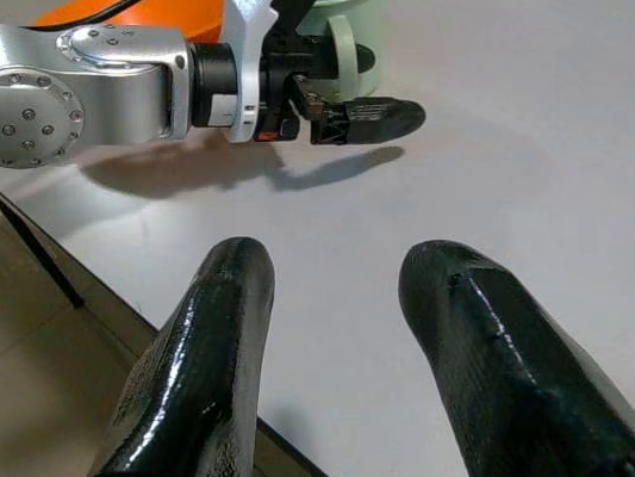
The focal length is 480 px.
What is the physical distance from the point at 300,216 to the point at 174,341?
23.5 centimetres

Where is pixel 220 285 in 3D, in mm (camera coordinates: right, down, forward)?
(-15, 7, 75)

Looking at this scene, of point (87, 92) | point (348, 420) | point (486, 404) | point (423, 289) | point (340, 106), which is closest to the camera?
point (486, 404)

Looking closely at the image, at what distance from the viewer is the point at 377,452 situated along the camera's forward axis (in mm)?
196

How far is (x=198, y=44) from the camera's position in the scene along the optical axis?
0.267 meters

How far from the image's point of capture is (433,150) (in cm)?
32.8

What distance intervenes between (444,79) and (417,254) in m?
0.334

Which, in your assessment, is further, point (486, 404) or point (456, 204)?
point (456, 204)

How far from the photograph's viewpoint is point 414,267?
3.86 inches

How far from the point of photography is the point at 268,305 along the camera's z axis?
10.2cm

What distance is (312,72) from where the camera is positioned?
0.286 metres

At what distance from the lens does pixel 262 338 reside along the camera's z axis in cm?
8.9

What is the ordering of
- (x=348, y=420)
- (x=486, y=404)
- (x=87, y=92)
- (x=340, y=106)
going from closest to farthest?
(x=486, y=404) < (x=348, y=420) < (x=87, y=92) < (x=340, y=106)

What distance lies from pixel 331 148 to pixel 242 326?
0.283 metres

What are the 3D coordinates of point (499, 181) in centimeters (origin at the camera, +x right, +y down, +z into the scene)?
(11.1, -3.5, 30.0)

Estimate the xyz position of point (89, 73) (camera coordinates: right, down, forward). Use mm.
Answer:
(-112, -81, 234)

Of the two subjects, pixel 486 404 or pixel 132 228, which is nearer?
pixel 486 404

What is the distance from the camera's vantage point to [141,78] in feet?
0.802

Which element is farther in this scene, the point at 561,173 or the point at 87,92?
the point at 561,173

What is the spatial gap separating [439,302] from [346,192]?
0.227 meters

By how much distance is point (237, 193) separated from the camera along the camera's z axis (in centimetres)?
32.0

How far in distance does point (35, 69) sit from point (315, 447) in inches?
8.37
